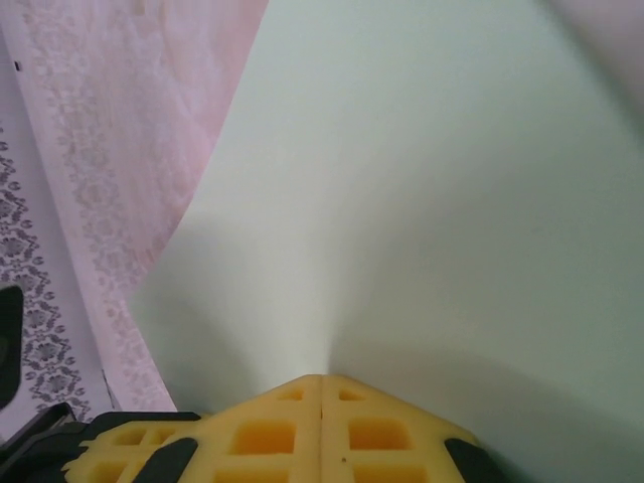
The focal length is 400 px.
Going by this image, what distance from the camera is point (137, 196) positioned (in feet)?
0.63

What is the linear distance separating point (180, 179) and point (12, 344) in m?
0.07

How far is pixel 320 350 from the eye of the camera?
9.4 cm

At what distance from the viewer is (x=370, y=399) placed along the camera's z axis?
77mm

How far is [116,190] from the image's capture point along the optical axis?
223 mm

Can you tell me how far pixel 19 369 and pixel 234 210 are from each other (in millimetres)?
93

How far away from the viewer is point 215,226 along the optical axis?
124mm

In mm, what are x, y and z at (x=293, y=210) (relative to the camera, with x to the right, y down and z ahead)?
(-6, -8, 89)

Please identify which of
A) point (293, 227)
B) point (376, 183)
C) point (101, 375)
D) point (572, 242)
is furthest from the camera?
point (101, 375)

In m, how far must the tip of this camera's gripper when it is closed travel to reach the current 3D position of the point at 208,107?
0.08

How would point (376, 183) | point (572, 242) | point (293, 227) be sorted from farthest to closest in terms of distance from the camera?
point (293, 227) → point (376, 183) → point (572, 242)

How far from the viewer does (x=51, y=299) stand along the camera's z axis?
57.7 centimetres

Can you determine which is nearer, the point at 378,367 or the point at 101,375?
the point at 378,367

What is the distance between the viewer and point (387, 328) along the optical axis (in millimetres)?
74

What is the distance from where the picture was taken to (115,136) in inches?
7.65

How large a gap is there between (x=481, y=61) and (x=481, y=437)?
0.183 ft

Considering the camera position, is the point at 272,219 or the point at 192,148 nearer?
the point at 272,219

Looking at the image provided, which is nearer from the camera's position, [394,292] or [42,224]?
[394,292]

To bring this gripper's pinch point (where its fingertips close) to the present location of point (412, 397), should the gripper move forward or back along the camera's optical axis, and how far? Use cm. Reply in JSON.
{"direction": "back", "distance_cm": 2.0}

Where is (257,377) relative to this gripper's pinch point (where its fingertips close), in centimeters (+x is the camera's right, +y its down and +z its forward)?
(-2.2, 0.8, 3.6)

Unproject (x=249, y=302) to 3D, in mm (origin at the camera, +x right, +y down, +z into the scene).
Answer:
(-22, 17, 119)

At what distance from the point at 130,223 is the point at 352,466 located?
7.86 inches

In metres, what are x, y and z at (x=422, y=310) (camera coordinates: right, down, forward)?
(0.017, 0.011, 0.066)

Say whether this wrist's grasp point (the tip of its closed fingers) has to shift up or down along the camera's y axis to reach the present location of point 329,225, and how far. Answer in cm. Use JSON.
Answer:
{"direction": "up", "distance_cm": 3.9}

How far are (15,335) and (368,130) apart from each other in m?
0.13

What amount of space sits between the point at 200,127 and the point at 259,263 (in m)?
0.04

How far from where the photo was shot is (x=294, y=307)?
99 mm
